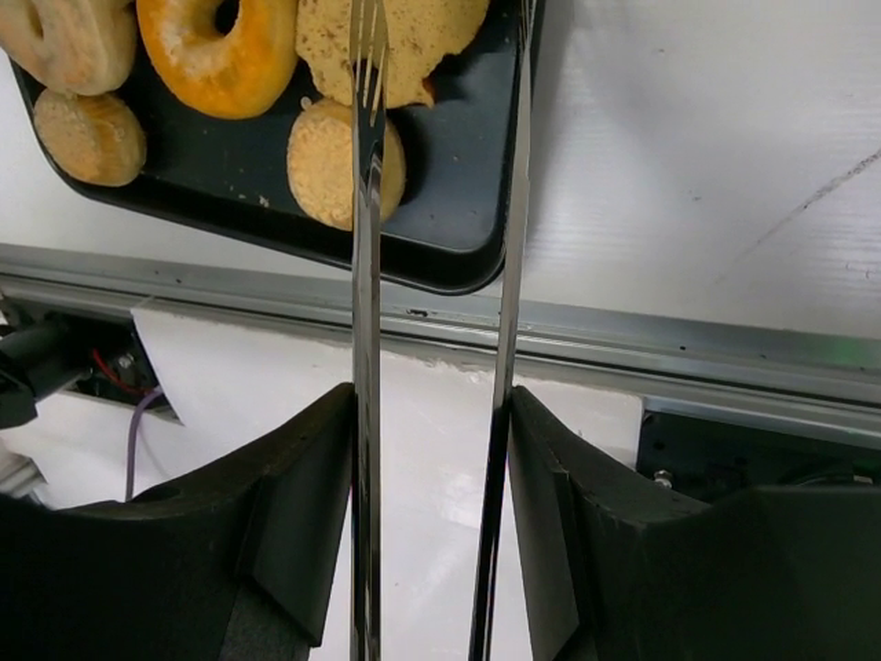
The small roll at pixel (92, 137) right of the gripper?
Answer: no
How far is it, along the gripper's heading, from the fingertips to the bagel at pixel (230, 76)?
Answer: 6.9 inches
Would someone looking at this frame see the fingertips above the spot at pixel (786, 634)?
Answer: yes
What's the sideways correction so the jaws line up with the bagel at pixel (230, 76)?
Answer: left 4.0 inches
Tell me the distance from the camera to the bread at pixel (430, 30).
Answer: 8.8 inches
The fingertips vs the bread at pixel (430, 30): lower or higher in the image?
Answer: lower
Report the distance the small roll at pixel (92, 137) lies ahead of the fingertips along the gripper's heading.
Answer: 8.3 inches
